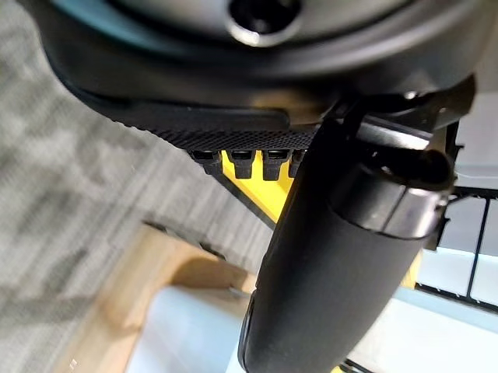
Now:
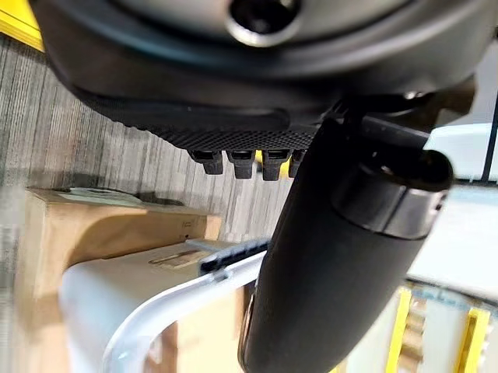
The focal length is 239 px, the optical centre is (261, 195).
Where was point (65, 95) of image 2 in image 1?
[188, 169]
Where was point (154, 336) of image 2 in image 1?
hidden
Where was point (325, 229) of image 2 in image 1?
on the gripper
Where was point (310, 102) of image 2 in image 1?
on the gripper
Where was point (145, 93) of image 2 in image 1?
on the gripper
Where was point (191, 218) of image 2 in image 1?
[239, 273]
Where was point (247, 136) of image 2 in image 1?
on the gripper
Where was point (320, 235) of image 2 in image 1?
on the gripper
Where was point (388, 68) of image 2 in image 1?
on the gripper
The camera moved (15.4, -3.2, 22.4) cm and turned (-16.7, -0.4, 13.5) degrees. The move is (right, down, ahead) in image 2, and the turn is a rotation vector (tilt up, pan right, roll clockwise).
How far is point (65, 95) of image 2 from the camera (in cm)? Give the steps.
Match in image 1: (188, 169)
Lens distortion: small
Corrected for the turn = (188, 169) rotated by (16.7, 0.4, -13.5) degrees = (172, 114)
Parallax in x = 172 - 65 = 107 px
Pixels from centre = 172 - 261 = -89 px
Depth = (focal length · move right - pixels from centre · move ahead) / parallax = (239 · 15.4 - (-89) · 22.4) / 107 = (3680.6 - (-1993.6)) / 107 = 5674.2 / 107 = 53.0 cm
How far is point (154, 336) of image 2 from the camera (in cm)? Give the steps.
Match in image 1: hidden, so can't triangulate
Estimated depth ≈ 24.3 cm
